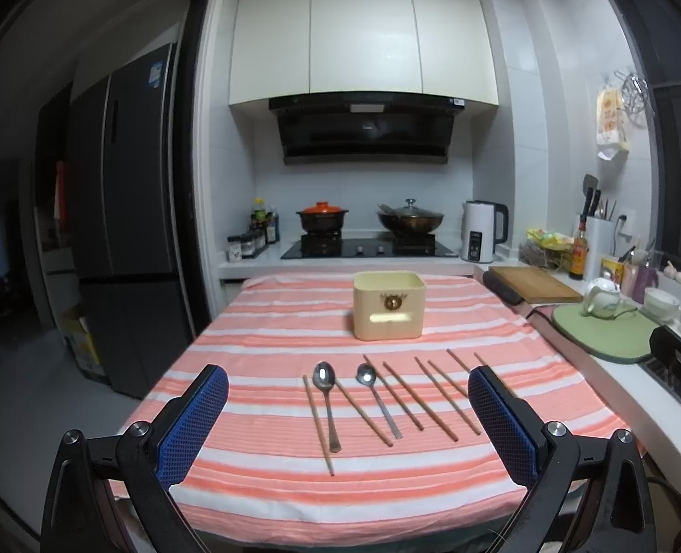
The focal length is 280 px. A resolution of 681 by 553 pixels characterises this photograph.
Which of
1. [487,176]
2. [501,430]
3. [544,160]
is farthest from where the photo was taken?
[487,176]

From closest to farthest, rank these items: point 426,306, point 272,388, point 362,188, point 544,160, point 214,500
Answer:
point 214,500 → point 272,388 → point 426,306 → point 544,160 → point 362,188

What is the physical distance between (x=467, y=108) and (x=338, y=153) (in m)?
0.736

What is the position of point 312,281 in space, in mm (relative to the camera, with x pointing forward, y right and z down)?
(1047, -104, 17)

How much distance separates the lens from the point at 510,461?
63 mm

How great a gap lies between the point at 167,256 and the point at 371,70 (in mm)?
1201

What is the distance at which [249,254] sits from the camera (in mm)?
1225

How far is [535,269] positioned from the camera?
0.881 m

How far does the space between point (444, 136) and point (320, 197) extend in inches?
30.80

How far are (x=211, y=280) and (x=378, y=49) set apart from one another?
1.258 m

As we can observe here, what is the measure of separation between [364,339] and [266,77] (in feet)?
3.981

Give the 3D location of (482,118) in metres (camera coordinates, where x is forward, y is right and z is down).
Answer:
(1.232, 0.760, -0.867)

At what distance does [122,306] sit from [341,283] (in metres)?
1.150

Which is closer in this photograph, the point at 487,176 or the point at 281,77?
the point at 281,77

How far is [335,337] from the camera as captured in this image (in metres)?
0.662

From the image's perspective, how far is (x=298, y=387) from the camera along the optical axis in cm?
48.7

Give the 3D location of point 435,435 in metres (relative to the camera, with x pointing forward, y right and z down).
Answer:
(0.356, 0.139, 0.235)

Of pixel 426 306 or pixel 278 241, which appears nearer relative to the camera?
pixel 426 306

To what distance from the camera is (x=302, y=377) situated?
20.26 inches

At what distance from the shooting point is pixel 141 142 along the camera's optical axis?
0.920 metres

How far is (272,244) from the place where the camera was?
5.004ft

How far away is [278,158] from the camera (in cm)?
155.1

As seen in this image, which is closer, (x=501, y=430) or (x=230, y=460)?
(x=501, y=430)
